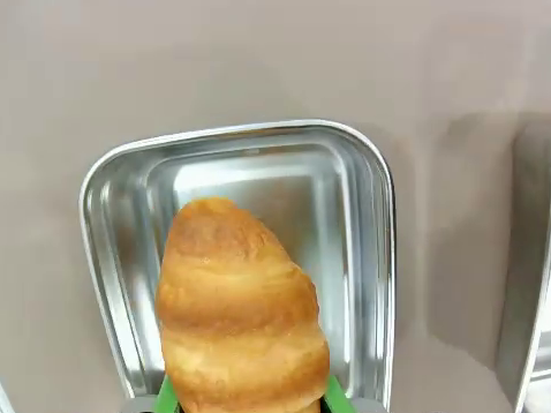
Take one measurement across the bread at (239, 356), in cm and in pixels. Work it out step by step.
Physical size ≈ 4.5 cm
Endpoints: (165, 367), (325, 344)
Size in pixels = √((325 − 165)² + (367 − 344)²) = 162 px
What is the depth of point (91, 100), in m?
0.208
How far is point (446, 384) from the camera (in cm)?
24.0
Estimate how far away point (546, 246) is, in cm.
15.1
